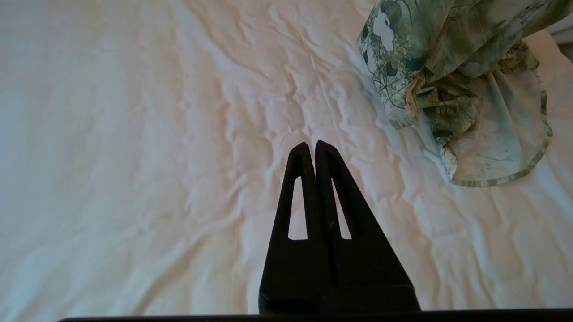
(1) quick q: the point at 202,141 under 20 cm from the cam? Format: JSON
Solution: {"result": false}
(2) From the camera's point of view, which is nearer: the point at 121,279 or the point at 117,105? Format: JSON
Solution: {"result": "point at 121,279"}
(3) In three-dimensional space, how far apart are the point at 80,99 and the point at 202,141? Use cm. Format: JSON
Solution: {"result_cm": 19.0}
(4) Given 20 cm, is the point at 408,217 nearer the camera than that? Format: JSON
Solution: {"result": false}
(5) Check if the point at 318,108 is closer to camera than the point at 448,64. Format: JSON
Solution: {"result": false}
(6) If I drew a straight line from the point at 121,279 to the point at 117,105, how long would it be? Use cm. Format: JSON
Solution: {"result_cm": 25.1}
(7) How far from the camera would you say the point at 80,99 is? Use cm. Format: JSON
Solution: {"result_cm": 41.9}
